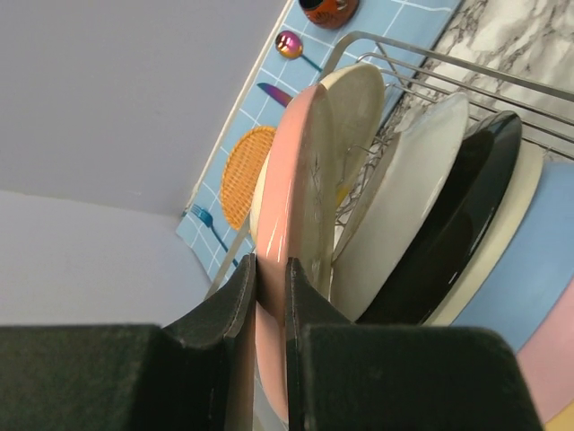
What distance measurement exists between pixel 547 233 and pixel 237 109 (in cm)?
62.4

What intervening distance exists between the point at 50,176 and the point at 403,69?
0.593 metres

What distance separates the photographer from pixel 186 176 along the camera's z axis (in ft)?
2.482

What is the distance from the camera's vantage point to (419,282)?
0.195 metres

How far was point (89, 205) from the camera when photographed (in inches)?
26.28

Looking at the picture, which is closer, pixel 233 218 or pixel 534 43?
pixel 534 43

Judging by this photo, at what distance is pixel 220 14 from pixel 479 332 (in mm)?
671

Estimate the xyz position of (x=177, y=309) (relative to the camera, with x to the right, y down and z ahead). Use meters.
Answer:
(-0.183, 0.146, 0.570)

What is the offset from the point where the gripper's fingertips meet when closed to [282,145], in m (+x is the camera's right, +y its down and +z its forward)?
(0.003, -0.050, 0.000)

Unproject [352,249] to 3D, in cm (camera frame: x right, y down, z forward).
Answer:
(4.5, 2.1, 25.1)

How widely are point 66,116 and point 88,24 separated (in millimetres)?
146

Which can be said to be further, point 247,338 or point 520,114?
point 520,114

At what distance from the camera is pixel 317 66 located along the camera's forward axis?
1.763 feet

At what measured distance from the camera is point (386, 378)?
0.031 m

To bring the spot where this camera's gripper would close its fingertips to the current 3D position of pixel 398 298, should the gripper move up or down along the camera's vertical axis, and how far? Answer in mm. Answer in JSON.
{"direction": "down", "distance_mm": 27}

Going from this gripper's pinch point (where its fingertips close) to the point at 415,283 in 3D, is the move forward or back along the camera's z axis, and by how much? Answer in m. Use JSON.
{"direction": "forward", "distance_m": 0.047}

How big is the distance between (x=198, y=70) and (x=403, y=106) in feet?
1.261

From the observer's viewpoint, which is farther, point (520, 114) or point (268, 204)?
point (520, 114)

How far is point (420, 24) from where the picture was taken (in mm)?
422

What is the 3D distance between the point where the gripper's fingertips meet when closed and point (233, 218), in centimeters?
46.4

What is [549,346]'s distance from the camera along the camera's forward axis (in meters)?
0.151

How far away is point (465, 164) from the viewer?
0.209 metres

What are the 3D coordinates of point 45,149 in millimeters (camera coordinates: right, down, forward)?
(-403, -116, 573)

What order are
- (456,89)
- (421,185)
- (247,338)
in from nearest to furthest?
(247,338)
(421,185)
(456,89)

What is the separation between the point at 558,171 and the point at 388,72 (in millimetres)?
273

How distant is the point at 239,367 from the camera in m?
0.071

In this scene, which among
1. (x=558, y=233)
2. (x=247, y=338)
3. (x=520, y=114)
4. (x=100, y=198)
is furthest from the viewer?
(x=100, y=198)
